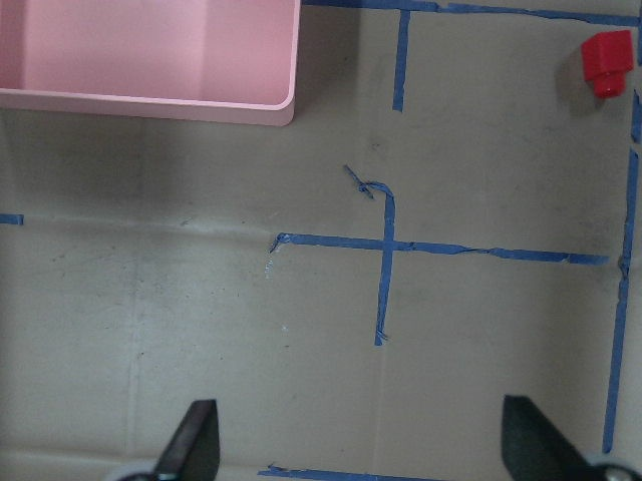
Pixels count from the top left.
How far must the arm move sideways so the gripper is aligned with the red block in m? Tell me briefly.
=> 0.251 meters to the right, more or less.
